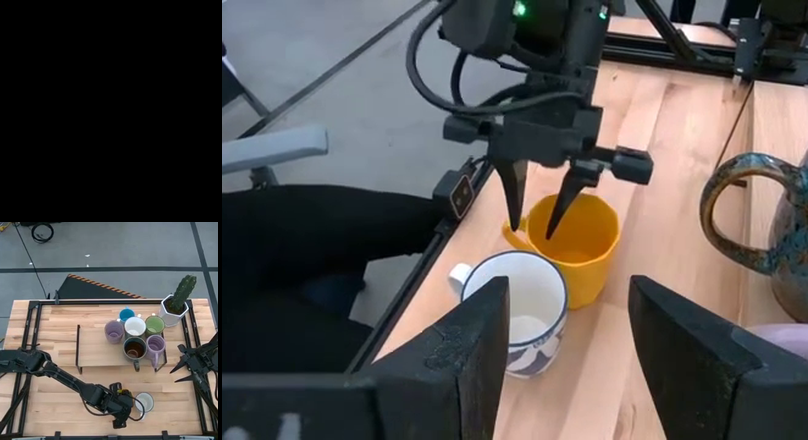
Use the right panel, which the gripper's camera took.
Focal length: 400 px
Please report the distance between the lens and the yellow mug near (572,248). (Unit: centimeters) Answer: 43.1 centimeters
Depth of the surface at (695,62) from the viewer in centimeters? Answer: 67.2 centimeters
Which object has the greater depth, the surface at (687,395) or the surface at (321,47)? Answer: the surface at (321,47)
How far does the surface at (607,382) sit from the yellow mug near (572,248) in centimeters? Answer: 14.0 centimeters
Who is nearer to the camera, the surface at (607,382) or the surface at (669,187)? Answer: the surface at (607,382)
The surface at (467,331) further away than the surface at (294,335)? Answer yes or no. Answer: no
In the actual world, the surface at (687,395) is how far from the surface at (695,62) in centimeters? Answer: 73.1 centimeters
